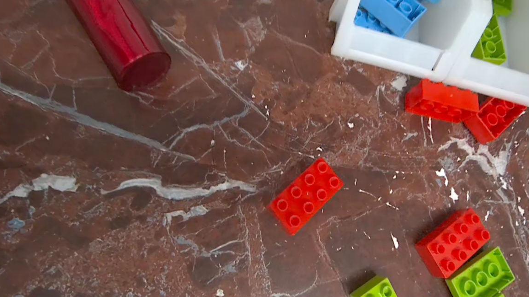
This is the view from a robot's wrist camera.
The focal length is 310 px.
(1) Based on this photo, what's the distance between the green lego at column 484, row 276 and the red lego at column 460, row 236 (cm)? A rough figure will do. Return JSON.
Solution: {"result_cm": 5}
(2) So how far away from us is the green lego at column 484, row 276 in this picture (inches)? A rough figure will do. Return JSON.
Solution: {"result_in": 12}
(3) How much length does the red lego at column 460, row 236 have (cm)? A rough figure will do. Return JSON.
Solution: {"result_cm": 7}
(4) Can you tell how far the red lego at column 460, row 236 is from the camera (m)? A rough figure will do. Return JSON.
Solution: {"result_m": 0.29}
